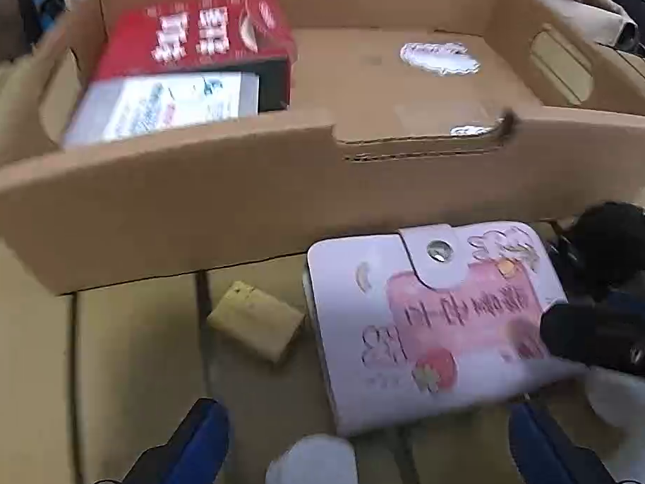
Is it the white oval sticker or the open cardboard tray that's farther from the camera?
Answer: The white oval sticker.
Any idea how far the white-labelled box at [166, 105] is from the open cardboard tray at [300, 207]? No need to be exact.
Answer: 0.07m.
How far apart are the slatted wooden table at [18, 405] and the yellow block at [258, 320] in real space, point to point? No need to be exact.
Answer: 0.11m.
